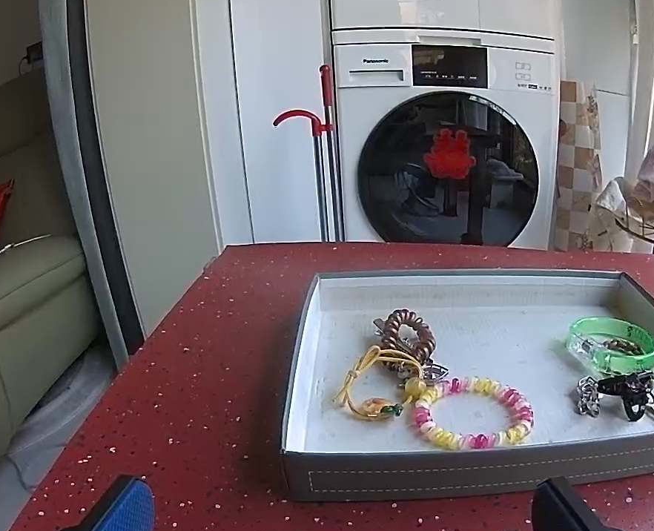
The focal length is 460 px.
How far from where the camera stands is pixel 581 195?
3.966ft

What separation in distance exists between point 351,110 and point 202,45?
42.8 centimetres

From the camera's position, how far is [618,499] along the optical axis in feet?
0.60

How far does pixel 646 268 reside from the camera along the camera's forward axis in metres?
0.46

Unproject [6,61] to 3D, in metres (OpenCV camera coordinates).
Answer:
(-1.399, -0.983, 1.520)

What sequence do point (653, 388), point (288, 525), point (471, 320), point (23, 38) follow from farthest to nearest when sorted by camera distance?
point (23, 38) → point (471, 320) → point (653, 388) → point (288, 525)

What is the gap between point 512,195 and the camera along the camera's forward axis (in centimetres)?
118.1

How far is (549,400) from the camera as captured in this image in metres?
0.26

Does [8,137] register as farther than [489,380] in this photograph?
Yes

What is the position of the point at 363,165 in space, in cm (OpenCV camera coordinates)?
(9.5, -26.8, 120.2)

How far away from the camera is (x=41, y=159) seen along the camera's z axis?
3.746 ft

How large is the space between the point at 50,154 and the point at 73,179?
27.7cm

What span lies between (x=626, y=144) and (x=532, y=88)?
1.399 ft

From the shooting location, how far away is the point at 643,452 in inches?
7.26

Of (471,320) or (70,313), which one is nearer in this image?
(471,320)

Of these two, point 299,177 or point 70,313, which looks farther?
point 299,177

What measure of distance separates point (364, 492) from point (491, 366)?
14.3cm

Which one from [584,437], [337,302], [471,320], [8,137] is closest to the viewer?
[584,437]

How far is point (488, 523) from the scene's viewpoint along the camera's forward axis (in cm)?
18.5

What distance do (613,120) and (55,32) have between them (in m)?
1.54

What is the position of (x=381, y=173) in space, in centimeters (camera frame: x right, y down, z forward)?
(14.3, -24.9, 120.4)

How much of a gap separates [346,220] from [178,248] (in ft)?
1.56

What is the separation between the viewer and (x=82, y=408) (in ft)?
3.64
